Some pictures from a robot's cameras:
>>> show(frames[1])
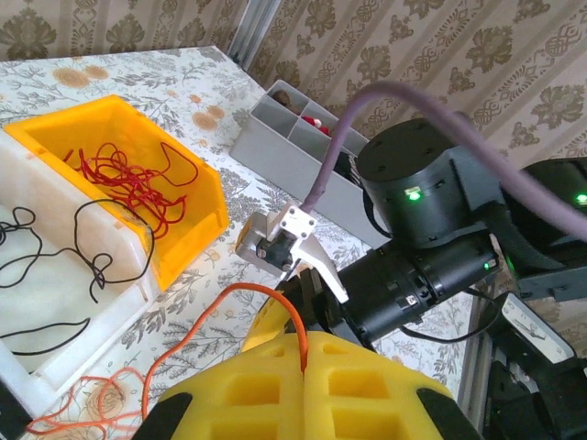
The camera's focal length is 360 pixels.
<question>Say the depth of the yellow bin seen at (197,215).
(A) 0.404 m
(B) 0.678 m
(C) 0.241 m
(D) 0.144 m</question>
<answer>(A)</answer>
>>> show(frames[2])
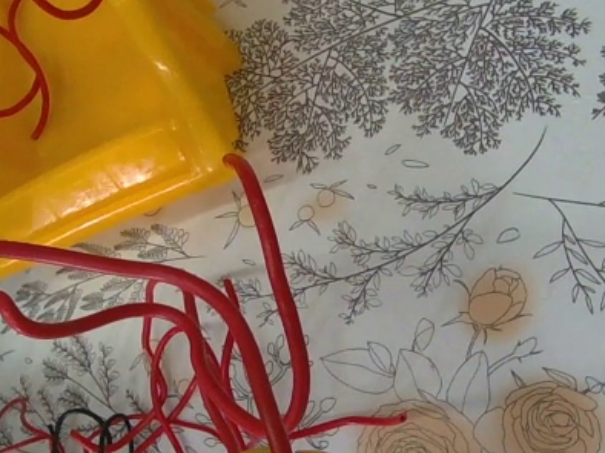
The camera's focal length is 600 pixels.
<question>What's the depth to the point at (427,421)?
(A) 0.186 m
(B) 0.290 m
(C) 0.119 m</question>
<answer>(A)</answer>
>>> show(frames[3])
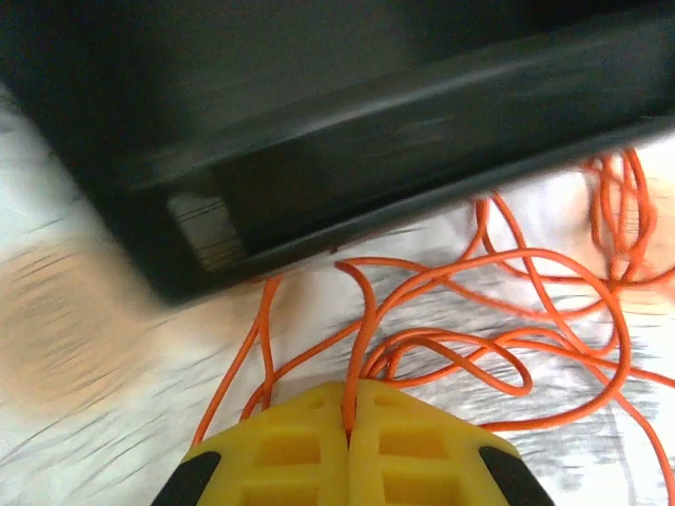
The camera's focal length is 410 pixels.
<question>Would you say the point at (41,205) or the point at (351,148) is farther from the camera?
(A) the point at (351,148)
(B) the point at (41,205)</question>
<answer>(B)</answer>
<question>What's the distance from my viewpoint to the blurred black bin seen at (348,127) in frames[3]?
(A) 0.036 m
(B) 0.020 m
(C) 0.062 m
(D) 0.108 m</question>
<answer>(C)</answer>
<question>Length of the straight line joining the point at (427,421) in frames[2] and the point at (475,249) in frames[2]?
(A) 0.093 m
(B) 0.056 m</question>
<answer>(B)</answer>
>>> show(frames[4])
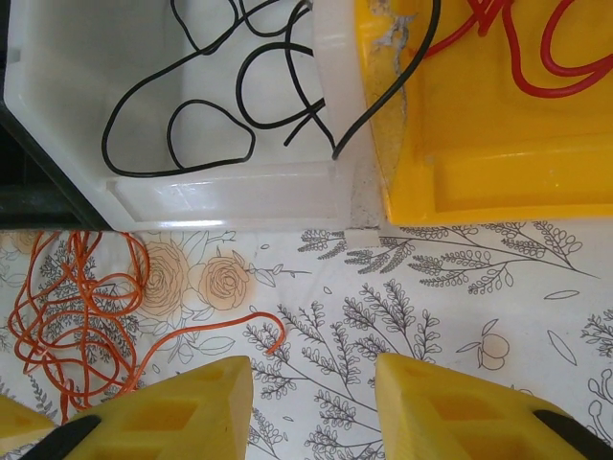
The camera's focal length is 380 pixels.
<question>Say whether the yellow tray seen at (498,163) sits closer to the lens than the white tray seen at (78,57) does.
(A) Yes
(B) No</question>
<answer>(A)</answer>
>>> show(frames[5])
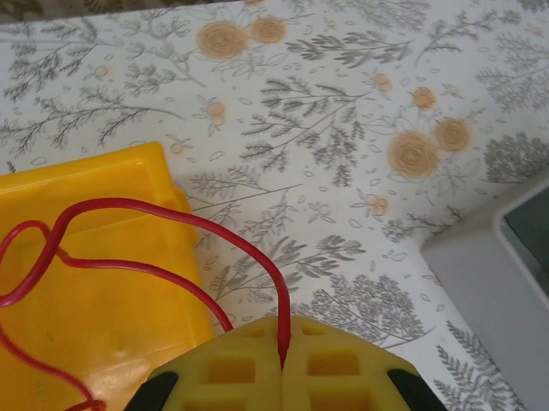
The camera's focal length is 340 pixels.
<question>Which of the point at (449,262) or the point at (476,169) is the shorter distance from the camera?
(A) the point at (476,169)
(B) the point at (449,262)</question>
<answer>(B)</answer>
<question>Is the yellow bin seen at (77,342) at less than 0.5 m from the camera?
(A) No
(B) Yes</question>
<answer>(B)</answer>
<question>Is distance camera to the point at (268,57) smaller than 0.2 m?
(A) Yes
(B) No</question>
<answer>(B)</answer>
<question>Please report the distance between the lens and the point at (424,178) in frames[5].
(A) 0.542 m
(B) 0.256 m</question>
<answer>(B)</answer>
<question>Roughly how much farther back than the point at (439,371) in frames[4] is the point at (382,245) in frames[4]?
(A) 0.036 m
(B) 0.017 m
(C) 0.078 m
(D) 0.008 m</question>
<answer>(C)</answer>
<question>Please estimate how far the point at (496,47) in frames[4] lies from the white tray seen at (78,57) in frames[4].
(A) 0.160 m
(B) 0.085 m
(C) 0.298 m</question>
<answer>(A)</answer>
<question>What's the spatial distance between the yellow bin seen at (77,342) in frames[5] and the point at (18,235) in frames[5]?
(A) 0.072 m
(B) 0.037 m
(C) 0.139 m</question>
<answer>(A)</answer>
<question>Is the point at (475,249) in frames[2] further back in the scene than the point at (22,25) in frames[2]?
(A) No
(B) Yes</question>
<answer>(A)</answer>
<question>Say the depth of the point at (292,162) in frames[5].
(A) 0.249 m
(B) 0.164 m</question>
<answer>(A)</answer>
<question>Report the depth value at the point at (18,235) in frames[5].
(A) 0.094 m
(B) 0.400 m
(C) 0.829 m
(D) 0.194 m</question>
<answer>(D)</answer>
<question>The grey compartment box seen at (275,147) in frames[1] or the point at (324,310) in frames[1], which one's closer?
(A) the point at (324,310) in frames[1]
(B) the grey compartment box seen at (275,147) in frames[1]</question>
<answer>(A)</answer>
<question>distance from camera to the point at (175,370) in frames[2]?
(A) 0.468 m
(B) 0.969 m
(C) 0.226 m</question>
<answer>(C)</answer>
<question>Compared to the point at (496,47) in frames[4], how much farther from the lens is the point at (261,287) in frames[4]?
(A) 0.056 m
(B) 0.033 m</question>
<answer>(B)</answer>
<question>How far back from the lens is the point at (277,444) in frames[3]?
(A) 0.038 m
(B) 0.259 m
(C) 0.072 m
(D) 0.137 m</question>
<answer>(C)</answer>
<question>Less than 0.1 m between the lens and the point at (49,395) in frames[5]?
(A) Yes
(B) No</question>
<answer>(B)</answer>
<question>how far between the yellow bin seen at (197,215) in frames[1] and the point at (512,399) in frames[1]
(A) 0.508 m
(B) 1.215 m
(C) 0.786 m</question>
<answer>(A)</answer>
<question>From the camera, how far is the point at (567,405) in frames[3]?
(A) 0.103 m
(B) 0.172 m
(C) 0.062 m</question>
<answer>(A)</answer>
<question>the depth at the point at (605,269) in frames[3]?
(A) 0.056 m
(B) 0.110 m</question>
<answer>(B)</answer>
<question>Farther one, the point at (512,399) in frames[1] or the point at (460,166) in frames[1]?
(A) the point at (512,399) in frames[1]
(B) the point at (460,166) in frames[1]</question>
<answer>(A)</answer>
